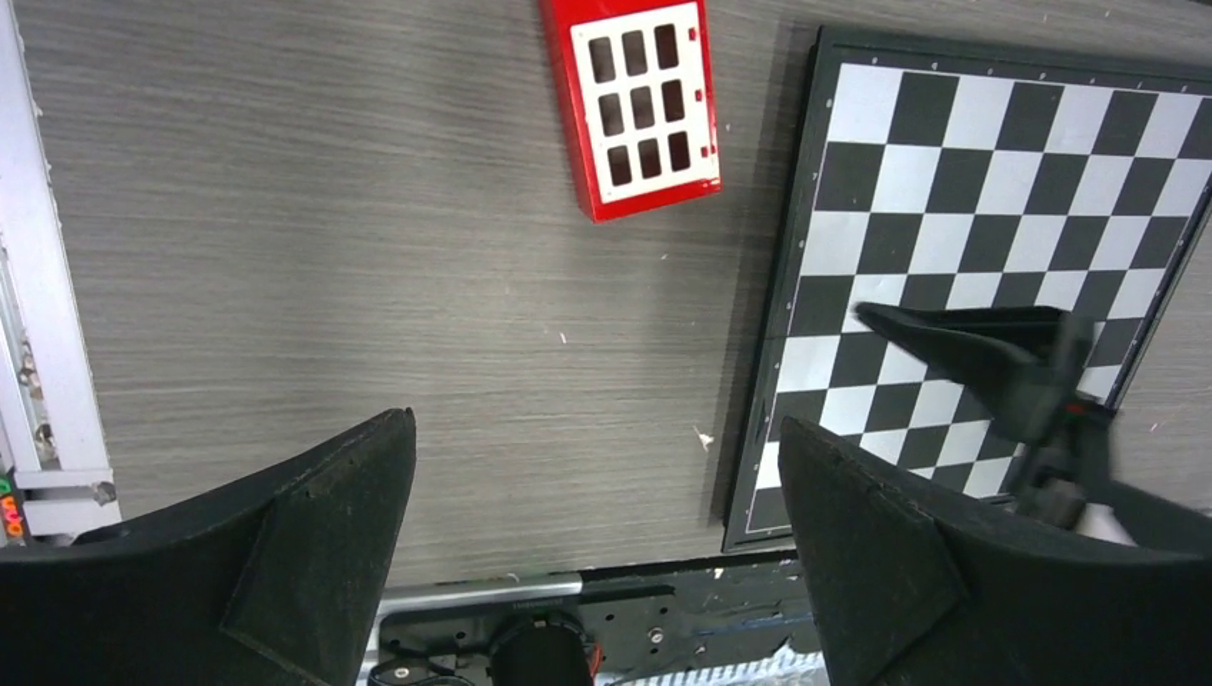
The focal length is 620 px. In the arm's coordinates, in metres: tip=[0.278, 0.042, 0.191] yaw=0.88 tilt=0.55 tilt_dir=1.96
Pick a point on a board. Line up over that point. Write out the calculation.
Board: at (1004, 167)
Going straight down, the gripper lands at: (501, 248)
Error right in the picture ~ 0.280 m
Error up in the picture ~ 0.033 m
Picture right, in the arm's axes = (cos(yaw), sin(yaw)) = (cos(0.88), sin(0.88)) = (0.637, 0.771)
Picture up, in the arm's axes = (-sin(yaw), cos(yaw)) = (-0.771, 0.637)
Move = error right * picture right + error up * picture up = 0.280 * (0.637, 0.771) + 0.033 * (-0.771, 0.637) = (0.153, 0.237) m
Goal = tip + move = (0.278, 0.042) + (0.153, 0.237) = (0.431, 0.279) m
Distance to move = sqrt(0.153**2 + 0.237**2) = 0.282 m
Lined up already (within 0.02 m)? 0.282 >= 0.02, so no
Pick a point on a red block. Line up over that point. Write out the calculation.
Red block: at (625, 43)
Going straight down, the gripper lands at: (501, 248)
Error right in the picture ~ 0.052 m
Error up in the picture ~ 0.091 m
Picture right, in the arm's axes = (cos(yaw), sin(yaw)) = (cos(0.88), sin(0.88)) = (0.637, 0.771)
Picture up, in the arm's axes = (-sin(yaw), cos(yaw)) = (-0.771, 0.637)
Move = error right * picture right + error up * picture up = 0.052 * (0.637, 0.771) + 0.091 * (-0.771, 0.637) = (-0.037, 0.098) m
Goal = tip + move = (0.278, 0.042) + (-0.037, 0.098) = (0.241, 0.140) m
Distance to move = sqrt((-0.037)**2 + 0.098**2) = 0.105 m
Lined up already (within 0.02 m)? 0.105 >= 0.02, so no
